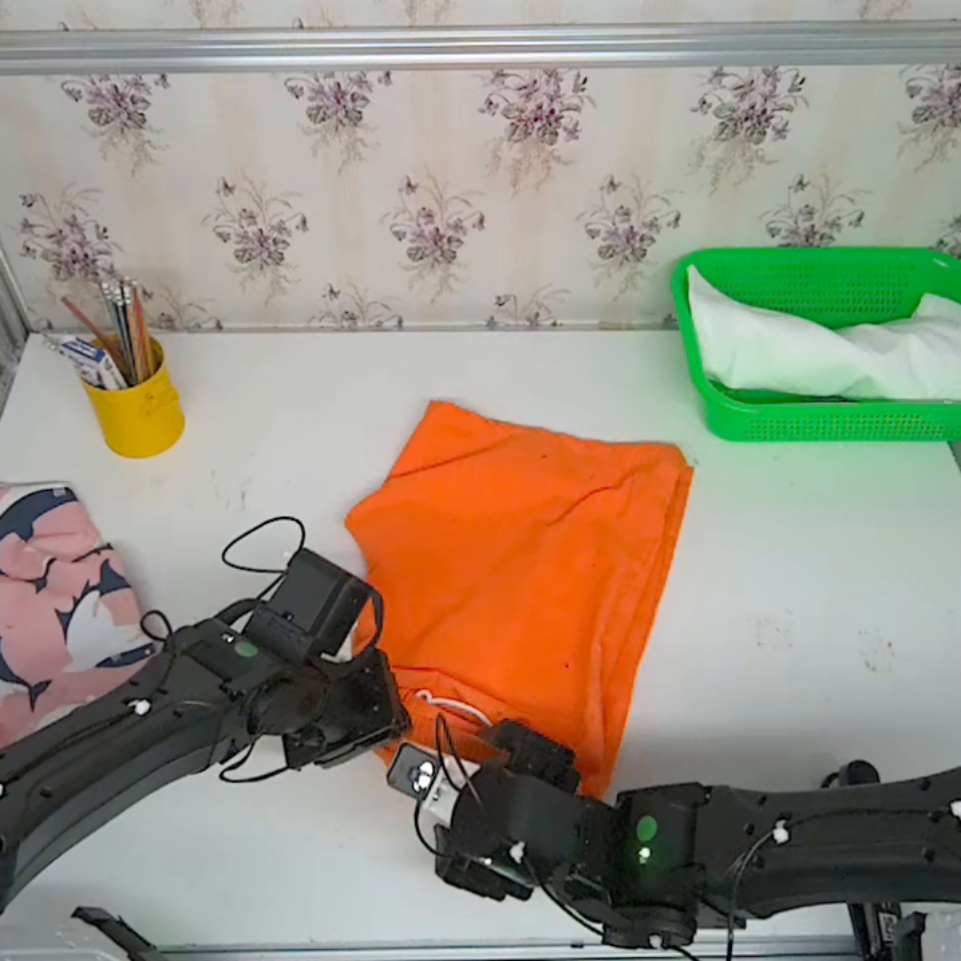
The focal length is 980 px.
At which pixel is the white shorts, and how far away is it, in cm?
(936, 347), 109.7 cm
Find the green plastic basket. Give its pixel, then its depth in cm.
(839, 292), 122.8 cm
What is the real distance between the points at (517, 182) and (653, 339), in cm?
27.9
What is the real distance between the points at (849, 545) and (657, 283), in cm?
38.8
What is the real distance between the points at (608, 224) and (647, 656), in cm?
51.3
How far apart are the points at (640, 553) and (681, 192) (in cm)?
43.2
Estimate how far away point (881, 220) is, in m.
1.169
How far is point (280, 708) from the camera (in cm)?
62.1
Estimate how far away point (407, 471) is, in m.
1.077
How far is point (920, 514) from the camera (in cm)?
106.5
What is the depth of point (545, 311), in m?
1.255
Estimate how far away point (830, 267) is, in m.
1.197
